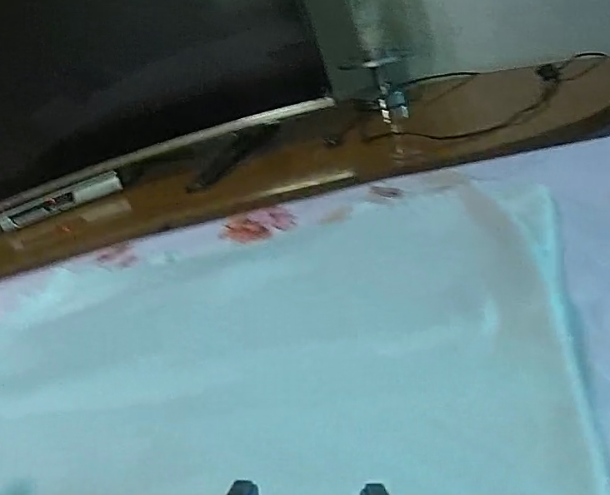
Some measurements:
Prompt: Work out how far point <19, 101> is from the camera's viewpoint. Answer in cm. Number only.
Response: 95.9

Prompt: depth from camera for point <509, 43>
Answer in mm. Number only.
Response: 1044

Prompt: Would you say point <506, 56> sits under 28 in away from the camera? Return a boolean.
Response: false

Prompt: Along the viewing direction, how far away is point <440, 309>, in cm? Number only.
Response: 27.6

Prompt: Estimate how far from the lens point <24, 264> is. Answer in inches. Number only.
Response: 36.8

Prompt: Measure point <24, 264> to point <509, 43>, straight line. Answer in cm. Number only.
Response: 91.2

